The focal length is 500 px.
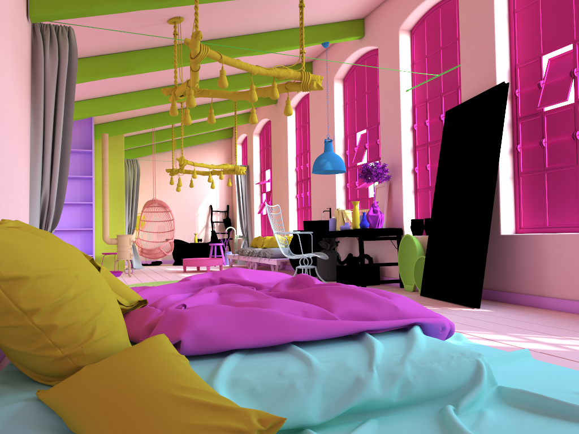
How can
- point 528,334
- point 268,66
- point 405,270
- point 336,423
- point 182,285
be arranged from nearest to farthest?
point 336,423, point 182,285, point 528,334, point 405,270, point 268,66

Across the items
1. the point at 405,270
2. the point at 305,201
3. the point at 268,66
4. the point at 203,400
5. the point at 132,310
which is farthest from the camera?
the point at 305,201

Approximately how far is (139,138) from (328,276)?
6.88 meters

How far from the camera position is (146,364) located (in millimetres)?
1559

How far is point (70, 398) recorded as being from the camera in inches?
59.2

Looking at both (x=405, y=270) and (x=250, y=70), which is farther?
(x=405, y=270)

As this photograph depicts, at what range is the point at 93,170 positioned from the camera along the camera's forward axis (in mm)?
9000

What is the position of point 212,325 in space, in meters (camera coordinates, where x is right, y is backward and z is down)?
(-0.31, -2.04, 0.42)

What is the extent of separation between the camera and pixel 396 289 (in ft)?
21.7

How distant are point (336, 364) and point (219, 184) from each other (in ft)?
45.0

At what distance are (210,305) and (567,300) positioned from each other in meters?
3.63

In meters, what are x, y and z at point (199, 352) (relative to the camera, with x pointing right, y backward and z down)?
(-0.36, -2.01, 0.52)

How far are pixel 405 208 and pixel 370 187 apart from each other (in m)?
9.20

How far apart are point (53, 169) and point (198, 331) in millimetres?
3294

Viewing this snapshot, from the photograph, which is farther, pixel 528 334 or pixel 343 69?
pixel 343 69

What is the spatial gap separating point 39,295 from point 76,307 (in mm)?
130

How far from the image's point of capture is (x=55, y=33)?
477 cm

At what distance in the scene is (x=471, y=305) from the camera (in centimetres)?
482

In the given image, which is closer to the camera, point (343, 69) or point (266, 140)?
point (343, 69)

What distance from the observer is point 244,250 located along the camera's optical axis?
1154 centimetres

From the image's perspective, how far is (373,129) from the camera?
316 inches

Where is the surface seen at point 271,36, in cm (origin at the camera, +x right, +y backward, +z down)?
(-27, -728, -271)

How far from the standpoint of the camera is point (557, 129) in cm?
483
